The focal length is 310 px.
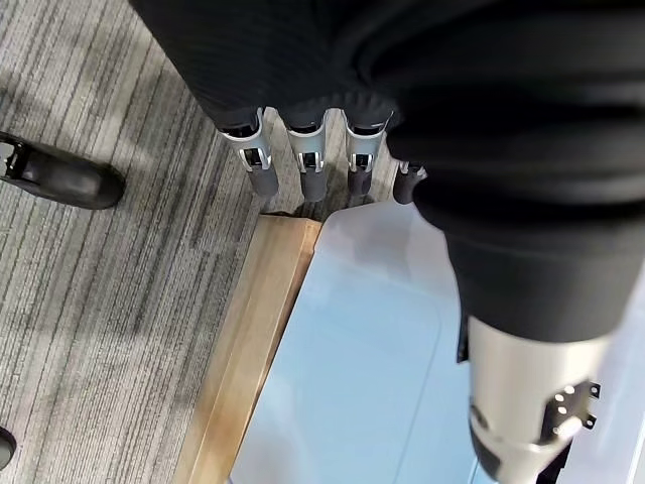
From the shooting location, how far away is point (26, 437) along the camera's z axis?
48.6 cm

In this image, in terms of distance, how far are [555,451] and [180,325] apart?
617 millimetres

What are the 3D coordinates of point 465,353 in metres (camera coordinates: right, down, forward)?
(0.035, 0.024, 0.083)

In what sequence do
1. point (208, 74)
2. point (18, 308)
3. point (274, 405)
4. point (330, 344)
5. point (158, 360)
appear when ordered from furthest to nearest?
1. point (158, 360)
2. point (18, 308)
3. point (274, 405)
4. point (330, 344)
5. point (208, 74)

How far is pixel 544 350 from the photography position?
6.0 centimetres

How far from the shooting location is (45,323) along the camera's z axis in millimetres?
485

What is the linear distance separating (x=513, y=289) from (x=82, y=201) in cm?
57.2

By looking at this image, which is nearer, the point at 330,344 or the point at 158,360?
the point at 330,344

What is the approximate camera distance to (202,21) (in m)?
0.062

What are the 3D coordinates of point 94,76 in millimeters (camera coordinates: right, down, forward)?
(-353, -277, 473)

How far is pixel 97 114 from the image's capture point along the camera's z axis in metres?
0.483

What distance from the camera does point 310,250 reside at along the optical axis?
0.479 m

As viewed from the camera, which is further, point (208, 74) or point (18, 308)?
point (18, 308)

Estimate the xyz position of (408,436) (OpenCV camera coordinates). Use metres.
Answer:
(0.059, 0.131, 0.236)

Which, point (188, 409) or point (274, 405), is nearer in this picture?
point (274, 405)

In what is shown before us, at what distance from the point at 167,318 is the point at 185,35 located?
0.592 meters

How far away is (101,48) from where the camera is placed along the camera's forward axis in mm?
473

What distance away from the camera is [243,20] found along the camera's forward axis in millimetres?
60

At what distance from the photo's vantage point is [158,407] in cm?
58.7

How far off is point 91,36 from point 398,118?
57.0cm

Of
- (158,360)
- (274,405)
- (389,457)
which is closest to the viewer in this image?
(389,457)

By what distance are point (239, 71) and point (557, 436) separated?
10.8 centimetres

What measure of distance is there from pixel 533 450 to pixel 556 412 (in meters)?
0.013
